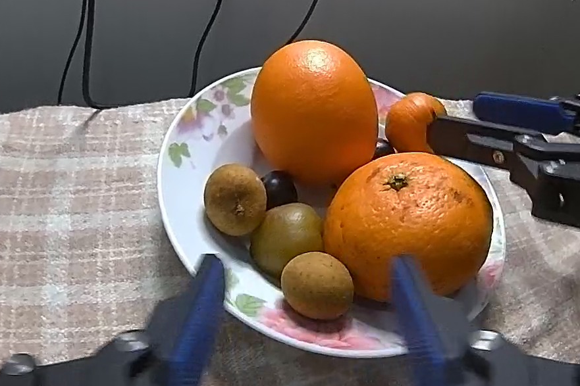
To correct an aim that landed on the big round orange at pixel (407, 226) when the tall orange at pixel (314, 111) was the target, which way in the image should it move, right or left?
left
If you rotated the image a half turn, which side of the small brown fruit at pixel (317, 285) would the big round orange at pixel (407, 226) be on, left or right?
left
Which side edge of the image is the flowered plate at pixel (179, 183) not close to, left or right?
right
